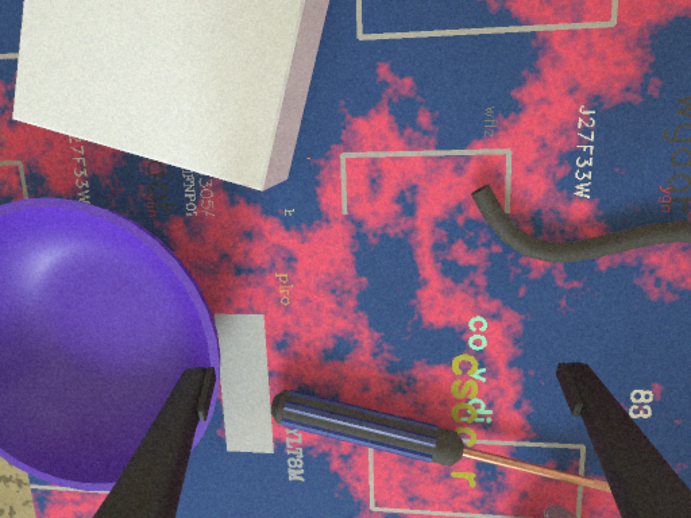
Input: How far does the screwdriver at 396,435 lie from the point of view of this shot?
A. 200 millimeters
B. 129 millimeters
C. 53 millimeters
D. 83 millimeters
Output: A
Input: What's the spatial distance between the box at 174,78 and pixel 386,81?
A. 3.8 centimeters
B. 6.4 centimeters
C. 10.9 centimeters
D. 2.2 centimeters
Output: B
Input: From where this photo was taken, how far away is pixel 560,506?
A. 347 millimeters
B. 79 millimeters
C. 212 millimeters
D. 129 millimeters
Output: C
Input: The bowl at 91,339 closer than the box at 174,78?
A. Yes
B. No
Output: B
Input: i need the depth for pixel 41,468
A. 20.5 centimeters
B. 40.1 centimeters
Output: A
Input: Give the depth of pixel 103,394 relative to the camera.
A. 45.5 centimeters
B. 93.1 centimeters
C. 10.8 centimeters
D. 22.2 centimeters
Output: D
